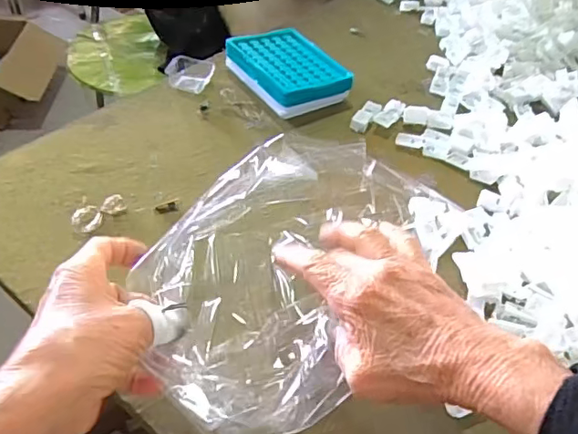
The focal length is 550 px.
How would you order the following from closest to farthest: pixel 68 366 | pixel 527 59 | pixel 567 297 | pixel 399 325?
1. pixel 68 366
2. pixel 399 325
3. pixel 567 297
4. pixel 527 59

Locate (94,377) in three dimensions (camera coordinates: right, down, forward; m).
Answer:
(-0.096, 0.079, 0.271)

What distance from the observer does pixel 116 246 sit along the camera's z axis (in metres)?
0.36

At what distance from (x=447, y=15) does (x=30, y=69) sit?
136.5cm

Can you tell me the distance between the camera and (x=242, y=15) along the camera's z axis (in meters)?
1.14

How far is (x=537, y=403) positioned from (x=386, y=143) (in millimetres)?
377

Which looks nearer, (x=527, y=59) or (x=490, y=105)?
(x=490, y=105)

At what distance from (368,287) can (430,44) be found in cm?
54.9

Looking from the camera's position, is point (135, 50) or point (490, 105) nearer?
point (490, 105)

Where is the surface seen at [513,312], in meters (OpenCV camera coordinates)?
(0.174, 0.074, 0.426)

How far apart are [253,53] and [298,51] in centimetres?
5.4

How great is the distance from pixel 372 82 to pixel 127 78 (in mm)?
685

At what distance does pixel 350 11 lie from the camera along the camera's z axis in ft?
2.70

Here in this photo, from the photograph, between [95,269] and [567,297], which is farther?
[567,297]

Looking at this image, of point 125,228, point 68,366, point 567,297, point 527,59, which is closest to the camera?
point 68,366

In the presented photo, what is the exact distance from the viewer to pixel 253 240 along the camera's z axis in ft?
1.52

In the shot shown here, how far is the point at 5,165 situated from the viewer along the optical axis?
0.53 m

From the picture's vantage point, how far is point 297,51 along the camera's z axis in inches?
25.76

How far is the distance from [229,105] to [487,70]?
326 mm

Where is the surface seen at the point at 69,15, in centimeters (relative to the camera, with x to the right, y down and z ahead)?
(-90.7, -83.2, 228.2)

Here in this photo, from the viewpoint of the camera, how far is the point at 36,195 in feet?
1.64

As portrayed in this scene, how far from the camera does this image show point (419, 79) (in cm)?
68.7

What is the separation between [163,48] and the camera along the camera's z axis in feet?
4.22
